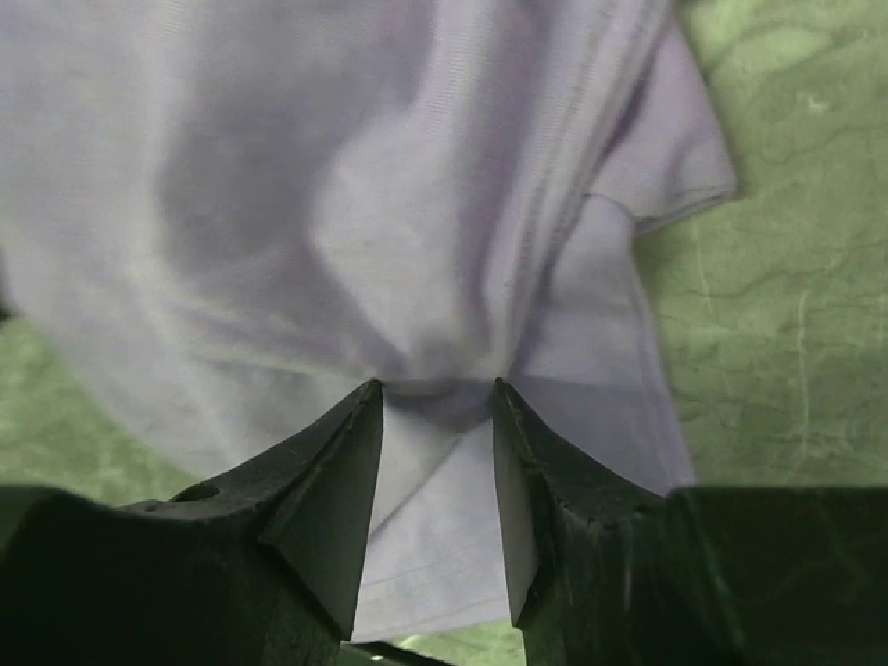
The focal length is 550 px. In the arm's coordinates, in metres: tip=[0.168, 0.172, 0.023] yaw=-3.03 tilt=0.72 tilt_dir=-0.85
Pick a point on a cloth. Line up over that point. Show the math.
Cloth: at (272, 204)
Spot straight below the gripper: (435, 398)
Gap right in the picture ≈ -0.028 m
Gap up in the picture ≈ 0.052 m
Picture right, in the arm's axes = (cos(yaw), sin(yaw)) = (cos(-3.03), sin(-3.03)) = (-0.994, -0.111)
Picture up, in the arm's axes = (-sin(yaw), cos(yaw)) = (0.111, -0.994)
Move = gap right × picture right + gap up × picture up = -0.028 × (-0.994, -0.111) + 0.052 × (0.111, -0.994) = (0.034, -0.049) m
New position = tip + move = (0.168, 0.172) + (0.034, -0.049) = (0.202, 0.123) m
Length of the move = √(0.034² + (-0.049)²) = 0.060 m
Lined up already (within 0.02 m)? 0.060 ≥ 0.02, so no
